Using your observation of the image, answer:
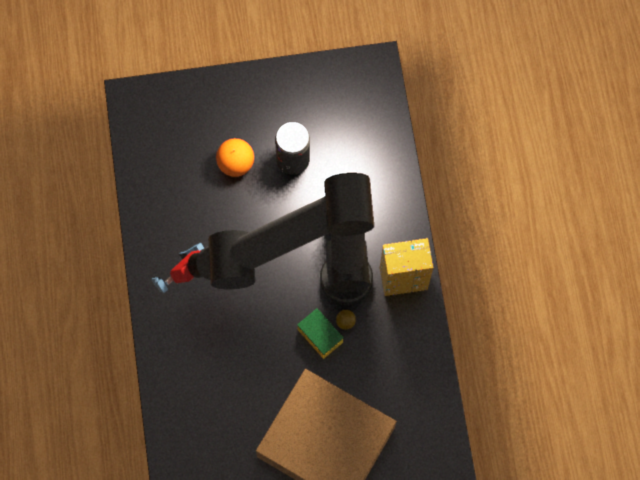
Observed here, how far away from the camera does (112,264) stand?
3928mm

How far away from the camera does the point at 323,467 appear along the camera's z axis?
3.045 metres

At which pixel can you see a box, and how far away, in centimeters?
(406, 267), 308.7 centimeters

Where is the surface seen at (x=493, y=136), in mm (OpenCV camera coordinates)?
(475, -283, 4046)

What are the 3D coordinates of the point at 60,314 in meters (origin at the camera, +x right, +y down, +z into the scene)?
(-0.682, 0.196, 3.885)

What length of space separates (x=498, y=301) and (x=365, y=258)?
87.6cm

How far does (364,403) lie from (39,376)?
1110 mm

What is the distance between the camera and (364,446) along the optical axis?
305.9 centimetres

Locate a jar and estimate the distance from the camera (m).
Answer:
(292,148), 3.199 m

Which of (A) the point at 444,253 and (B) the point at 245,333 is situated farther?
(A) the point at 444,253

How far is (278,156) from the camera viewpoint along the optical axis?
10.691 ft

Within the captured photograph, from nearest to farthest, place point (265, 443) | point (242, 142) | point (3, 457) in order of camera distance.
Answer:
point (265, 443), point (242, 142), point (3, 457)

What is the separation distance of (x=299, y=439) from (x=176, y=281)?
41.6cm

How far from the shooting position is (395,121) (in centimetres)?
336.8

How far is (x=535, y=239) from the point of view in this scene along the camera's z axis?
155.75 inches

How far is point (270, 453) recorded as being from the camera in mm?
3054

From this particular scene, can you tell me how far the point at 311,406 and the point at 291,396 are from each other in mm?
47

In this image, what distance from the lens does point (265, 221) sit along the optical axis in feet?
10.801

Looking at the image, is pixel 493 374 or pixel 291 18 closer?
pixel 493 374
